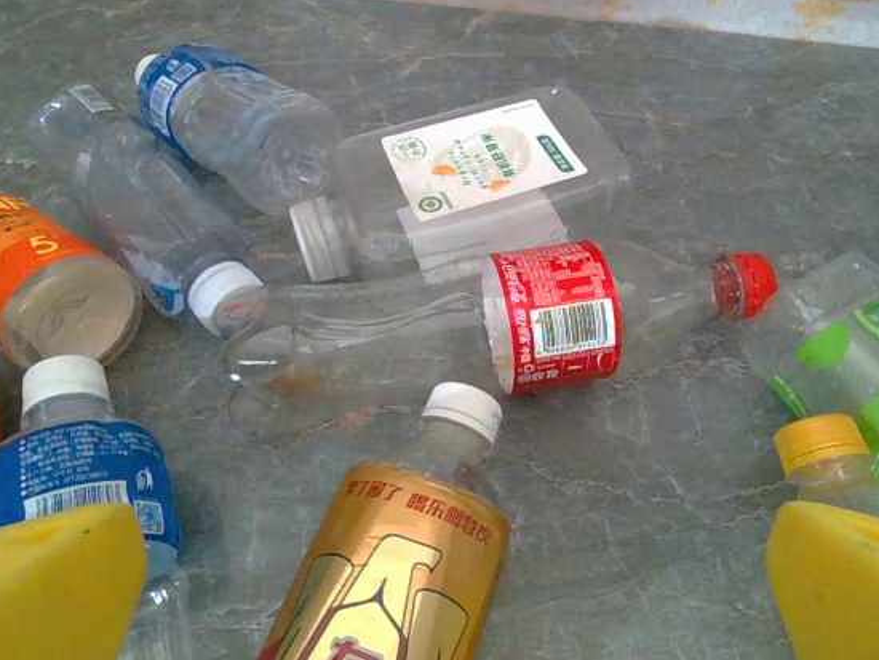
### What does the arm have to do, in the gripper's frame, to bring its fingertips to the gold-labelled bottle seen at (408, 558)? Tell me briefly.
1.4cm left, 8.2cm down and 6.7cm forward, gripper frame.

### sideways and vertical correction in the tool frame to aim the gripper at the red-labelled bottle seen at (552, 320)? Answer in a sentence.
Shift 3.8cm right and 4.4cm down.

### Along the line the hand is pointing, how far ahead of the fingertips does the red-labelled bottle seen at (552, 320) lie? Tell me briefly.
Looks like 15.0cm.

